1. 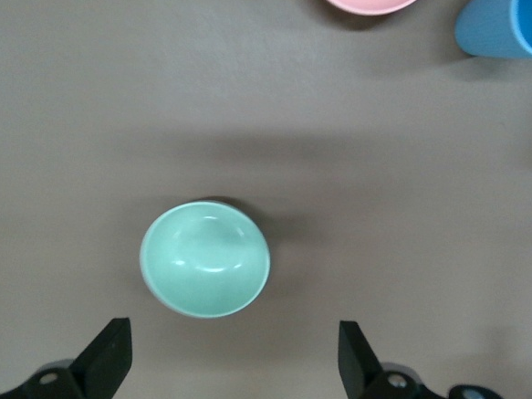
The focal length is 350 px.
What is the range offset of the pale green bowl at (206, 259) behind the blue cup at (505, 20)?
14.8 centimetres
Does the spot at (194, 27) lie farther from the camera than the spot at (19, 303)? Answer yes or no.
No
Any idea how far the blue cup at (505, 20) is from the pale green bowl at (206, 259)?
36.2 centimetres
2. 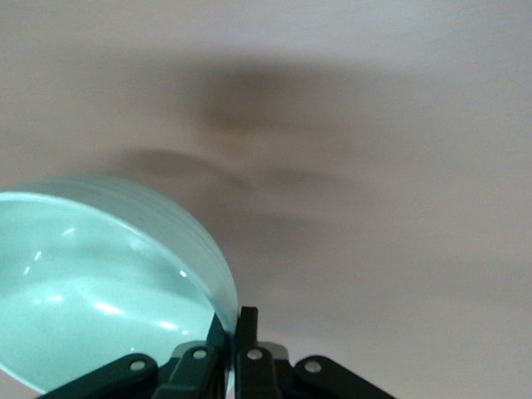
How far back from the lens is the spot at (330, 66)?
19.2 centimetres
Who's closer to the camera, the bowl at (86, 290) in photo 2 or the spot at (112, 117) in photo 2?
The bowl at (86, 290) in photo 2
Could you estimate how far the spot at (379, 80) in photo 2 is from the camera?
19.2 centimetres
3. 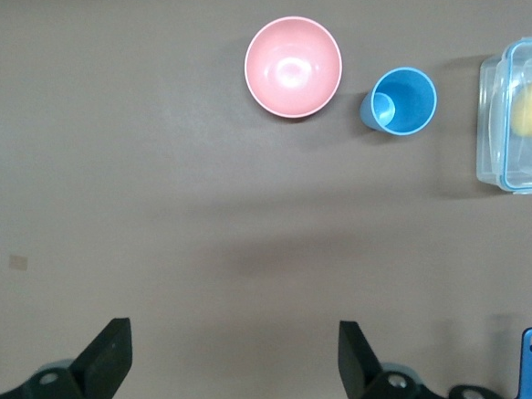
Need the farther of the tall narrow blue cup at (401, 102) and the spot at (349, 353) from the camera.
The tall narrow blue cup at (401, 102)
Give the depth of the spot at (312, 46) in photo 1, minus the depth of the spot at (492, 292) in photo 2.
12.1 centimetres
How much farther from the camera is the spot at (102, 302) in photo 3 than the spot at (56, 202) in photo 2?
47.4 centimetres
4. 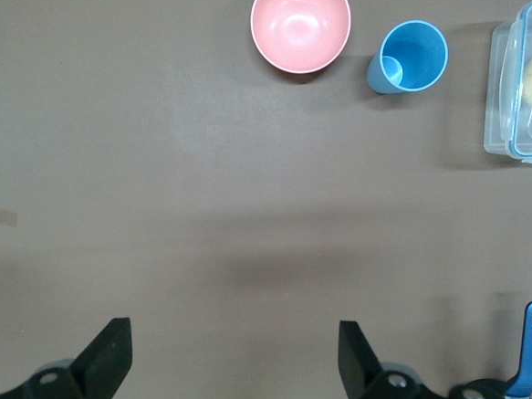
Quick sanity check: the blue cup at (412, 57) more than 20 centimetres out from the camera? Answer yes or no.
Yes
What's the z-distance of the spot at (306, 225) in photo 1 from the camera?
41.9 centimetres
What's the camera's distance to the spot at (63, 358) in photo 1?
46.7 centimetres
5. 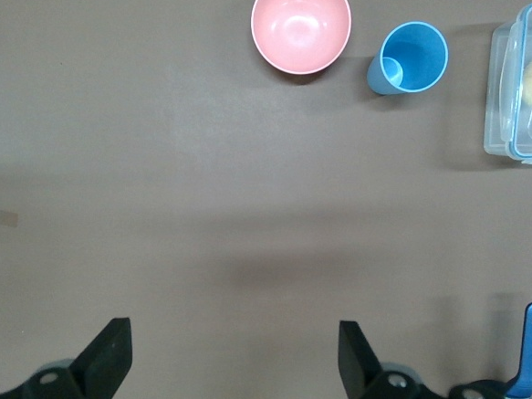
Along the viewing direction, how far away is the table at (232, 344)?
59.1 centimetres
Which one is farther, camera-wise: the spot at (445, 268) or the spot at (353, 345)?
The spot at (445, 268)
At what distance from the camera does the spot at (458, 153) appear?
55.3 centimetres
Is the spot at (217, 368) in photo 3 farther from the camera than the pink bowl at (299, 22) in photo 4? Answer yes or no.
Yes
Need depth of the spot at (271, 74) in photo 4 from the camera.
53.6 centimetres
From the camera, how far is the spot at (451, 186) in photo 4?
55.9 centimetres
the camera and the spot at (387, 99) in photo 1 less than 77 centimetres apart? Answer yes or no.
Yes
